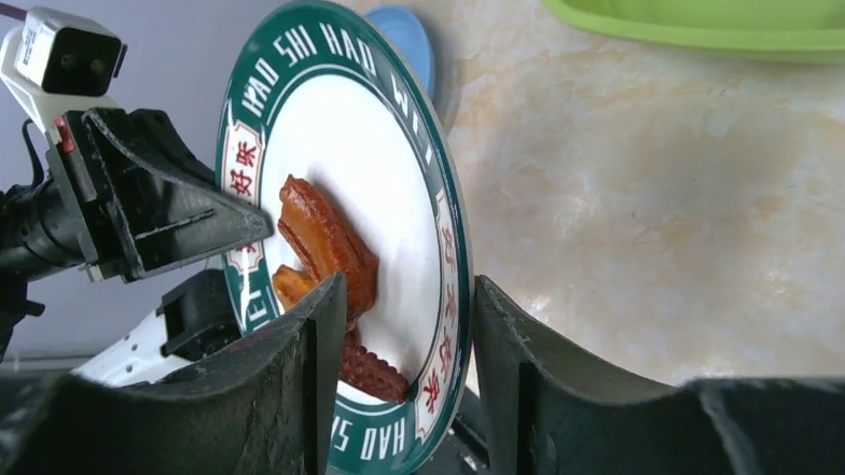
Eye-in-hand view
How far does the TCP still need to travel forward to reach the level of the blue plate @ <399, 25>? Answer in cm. 37.8 centimetres in the pointing direction.
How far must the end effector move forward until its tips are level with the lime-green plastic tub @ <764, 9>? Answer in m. The lime-green plastic tub @ <764, 9>: 0.184 metres.
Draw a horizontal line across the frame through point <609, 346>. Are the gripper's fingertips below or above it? In the frame, the gripper's fingertips are above point <609, 346>.
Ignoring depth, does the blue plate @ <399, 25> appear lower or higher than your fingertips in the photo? The blue plate @ <399, 25> is higher in the photo.
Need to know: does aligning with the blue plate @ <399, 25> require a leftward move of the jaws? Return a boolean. True
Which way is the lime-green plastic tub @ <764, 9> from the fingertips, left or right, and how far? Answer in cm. Best guess: 20.4 centimetres right.
